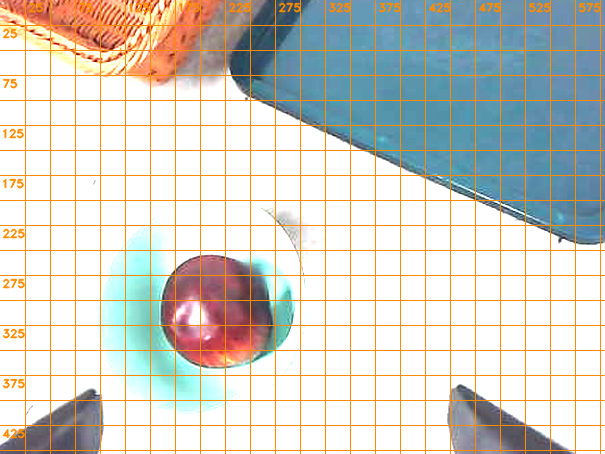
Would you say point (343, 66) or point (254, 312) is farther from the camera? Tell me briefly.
Looks like point (343, 66).
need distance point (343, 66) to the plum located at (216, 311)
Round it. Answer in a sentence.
I'd say 19 cm.
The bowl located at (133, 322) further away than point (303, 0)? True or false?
false
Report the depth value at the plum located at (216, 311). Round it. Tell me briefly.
Somewhere near 30 cm.
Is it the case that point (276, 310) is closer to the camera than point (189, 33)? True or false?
true
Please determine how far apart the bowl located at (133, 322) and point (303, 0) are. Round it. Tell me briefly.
Roughly 25 cm.
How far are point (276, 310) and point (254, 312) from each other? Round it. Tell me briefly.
Estimated: 3 cm.
